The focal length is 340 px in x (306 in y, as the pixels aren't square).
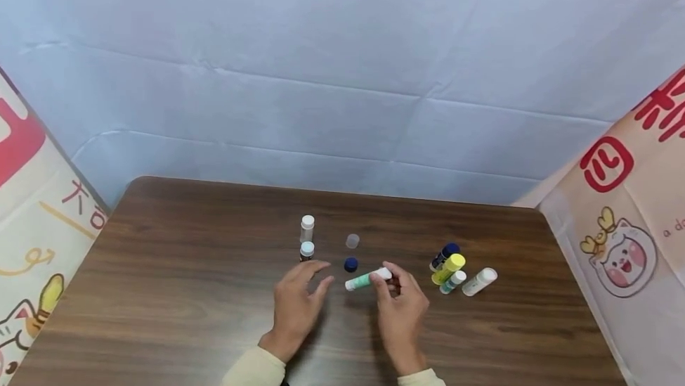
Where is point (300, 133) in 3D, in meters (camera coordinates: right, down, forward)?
(-0.080, -0.127, 0.629)

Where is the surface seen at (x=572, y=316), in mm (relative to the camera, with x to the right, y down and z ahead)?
(447, 265, 697)

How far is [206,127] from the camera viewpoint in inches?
25.03

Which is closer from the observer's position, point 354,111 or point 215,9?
point 215,9

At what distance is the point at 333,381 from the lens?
574 millimetres

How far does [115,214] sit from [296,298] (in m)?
0.523

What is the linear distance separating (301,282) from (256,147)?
1.081 feet

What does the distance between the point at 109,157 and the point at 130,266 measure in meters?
0.251

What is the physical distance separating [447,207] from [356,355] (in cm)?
43.6

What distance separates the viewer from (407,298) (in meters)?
0.485

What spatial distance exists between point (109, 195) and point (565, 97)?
910 mm

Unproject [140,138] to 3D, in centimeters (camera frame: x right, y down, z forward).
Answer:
(-42.3, -12.8, 67.4)

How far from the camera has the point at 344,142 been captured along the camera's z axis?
65.1 centimetres

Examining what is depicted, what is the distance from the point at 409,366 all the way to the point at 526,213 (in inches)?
23.11

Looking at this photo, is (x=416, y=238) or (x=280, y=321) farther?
(x=416, y=238)

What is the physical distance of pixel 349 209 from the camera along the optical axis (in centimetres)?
80.0

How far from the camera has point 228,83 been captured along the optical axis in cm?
53.3

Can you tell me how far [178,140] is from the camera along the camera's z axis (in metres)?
0.682

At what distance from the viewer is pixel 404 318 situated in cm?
48.0

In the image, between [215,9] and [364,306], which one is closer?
[215,9]

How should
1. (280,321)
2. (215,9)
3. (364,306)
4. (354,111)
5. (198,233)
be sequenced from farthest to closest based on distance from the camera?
(198,233)
(364,306)
(354,111)
(280,321)
(215,9)

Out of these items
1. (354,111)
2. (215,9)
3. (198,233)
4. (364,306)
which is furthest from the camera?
(198,233)

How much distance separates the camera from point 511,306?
0.699m
